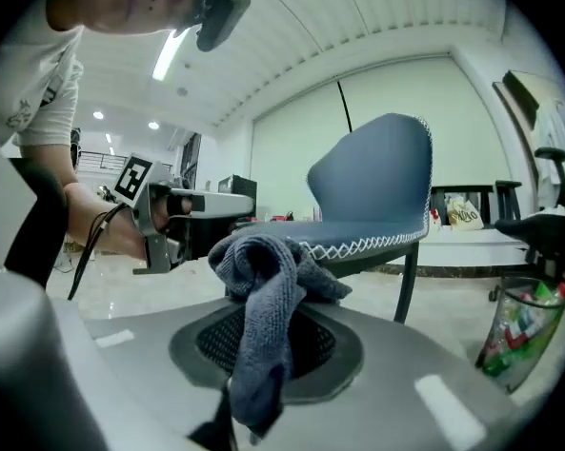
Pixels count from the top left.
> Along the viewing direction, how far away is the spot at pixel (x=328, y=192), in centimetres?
53.4 cm
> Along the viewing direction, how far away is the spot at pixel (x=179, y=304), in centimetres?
60.8 cm
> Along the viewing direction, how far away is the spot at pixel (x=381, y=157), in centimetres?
35.0 cm
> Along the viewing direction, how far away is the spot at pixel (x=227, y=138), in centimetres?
290.4 cm
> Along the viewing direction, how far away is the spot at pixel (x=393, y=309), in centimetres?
58.4 cm
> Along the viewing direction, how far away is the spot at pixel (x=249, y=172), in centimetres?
259.8 cm
